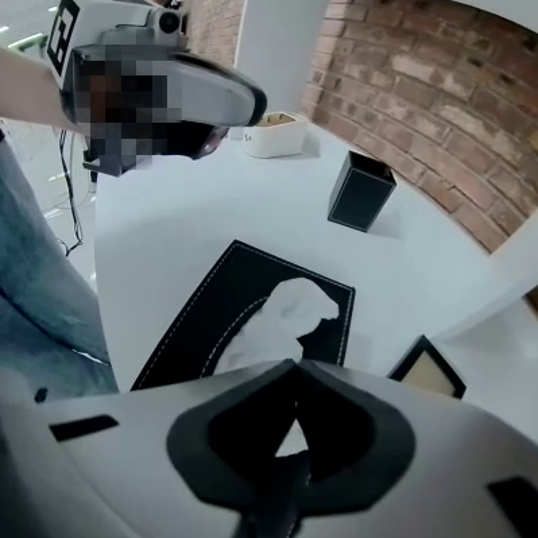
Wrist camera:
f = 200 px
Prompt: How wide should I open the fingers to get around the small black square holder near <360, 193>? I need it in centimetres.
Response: 9.6 centimetres

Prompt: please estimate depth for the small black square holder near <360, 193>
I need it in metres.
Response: 0.337 metres

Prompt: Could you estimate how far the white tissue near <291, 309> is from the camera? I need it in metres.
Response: 0.144 metres

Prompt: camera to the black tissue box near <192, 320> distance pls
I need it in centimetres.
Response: 13.0 centimetres

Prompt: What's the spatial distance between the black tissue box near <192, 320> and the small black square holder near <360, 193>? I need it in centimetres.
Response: 32.0 centimetres

